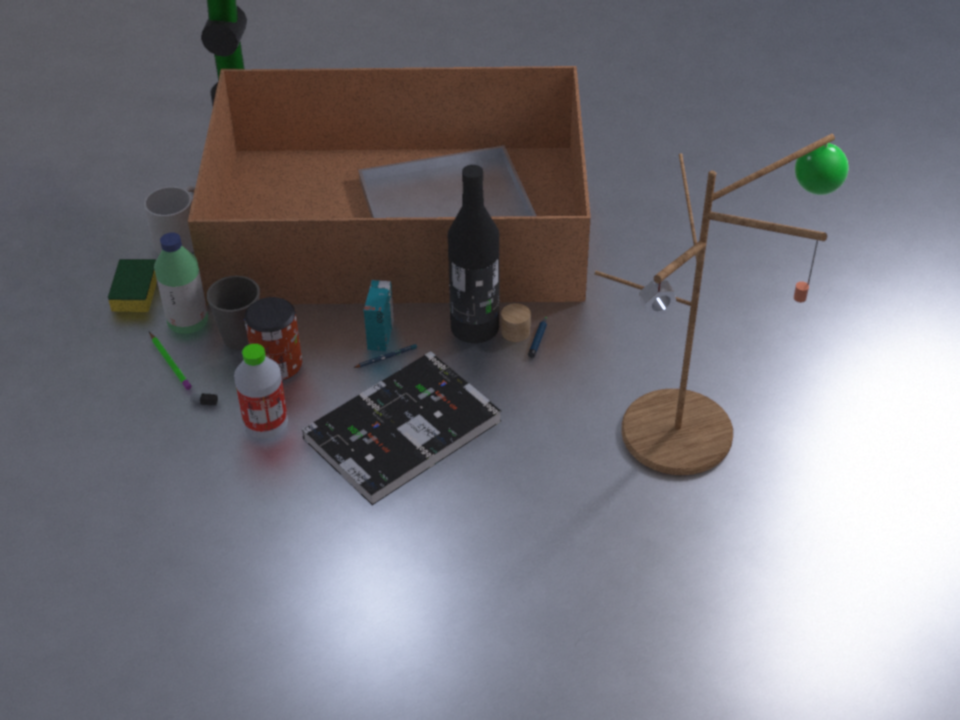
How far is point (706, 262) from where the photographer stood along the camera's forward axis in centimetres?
228.3

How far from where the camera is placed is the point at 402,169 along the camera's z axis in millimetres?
2437

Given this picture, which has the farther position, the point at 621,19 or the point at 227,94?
the point at 621,19

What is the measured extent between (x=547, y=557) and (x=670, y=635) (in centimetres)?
19.5

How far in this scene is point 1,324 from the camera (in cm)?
219.5

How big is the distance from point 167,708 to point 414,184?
1.046 meters

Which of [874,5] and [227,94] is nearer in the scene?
[227,94]

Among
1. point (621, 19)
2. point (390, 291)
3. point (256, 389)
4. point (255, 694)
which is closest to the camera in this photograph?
point (255, 694)

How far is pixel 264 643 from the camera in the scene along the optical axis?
1.781 m

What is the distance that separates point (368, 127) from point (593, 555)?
95.3cm

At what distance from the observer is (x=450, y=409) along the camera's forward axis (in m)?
2.030

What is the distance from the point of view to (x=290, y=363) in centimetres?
208.5

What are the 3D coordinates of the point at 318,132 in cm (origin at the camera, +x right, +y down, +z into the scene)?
(-28.3, -39.8, 246.9)

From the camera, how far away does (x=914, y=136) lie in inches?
99.03

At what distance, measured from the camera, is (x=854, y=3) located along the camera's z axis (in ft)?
9.277

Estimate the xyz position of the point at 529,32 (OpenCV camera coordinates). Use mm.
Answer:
(97, -642, 2764)

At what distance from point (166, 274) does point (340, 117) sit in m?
0.510
